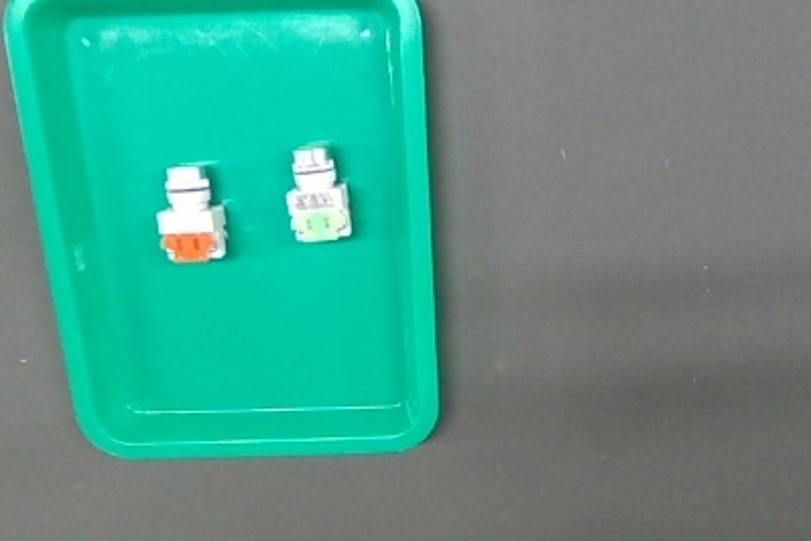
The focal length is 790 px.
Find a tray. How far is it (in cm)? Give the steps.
Location: (283, 346)
Edge pixels: (40, 221), (427, 203)
Size in pixels = √((427 − 40)² + (221 − 203)²) = 387 px
True size ≈ 26.1 cm
Depth = focal length × true size / size in pixels = 790 × 26.1 / 387 = 53.3 cm
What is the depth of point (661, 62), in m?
0.529
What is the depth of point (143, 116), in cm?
53.4
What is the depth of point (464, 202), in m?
0.555
